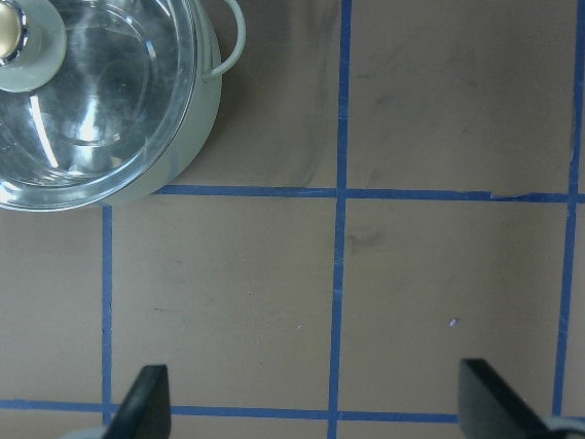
[request] Looking at the image, how far left or right of the fingertips is the lid?
A. 19.0 cm to the left
B. 19.0 cm to the right
[reply] A. 19.0 cm to the left
[request] How far does the hand have to reach forward to get level with the lid?
A. 12.6 cm
B. 18.5 cm
[reply] B. 18.5 cm
